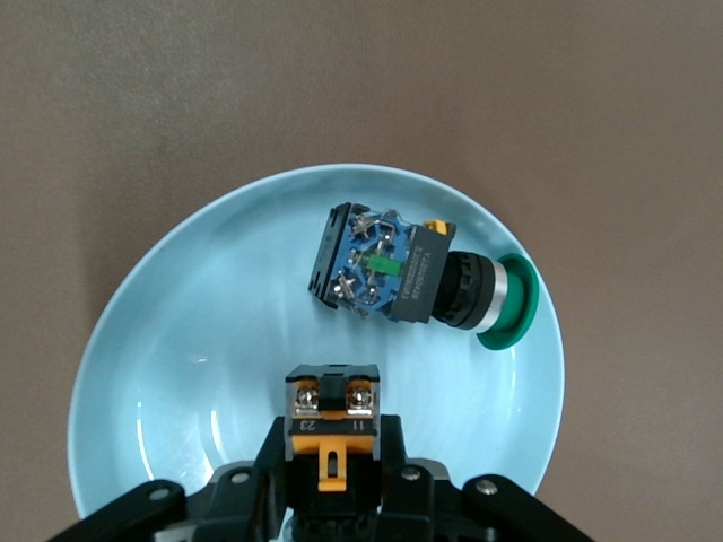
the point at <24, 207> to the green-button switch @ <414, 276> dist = 128 millimetres.
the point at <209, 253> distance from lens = 151 millimetres.
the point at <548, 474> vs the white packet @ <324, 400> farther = No white packet in this image.
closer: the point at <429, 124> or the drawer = Can't see any drawer.
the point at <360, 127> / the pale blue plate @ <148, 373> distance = 118 millimetres.
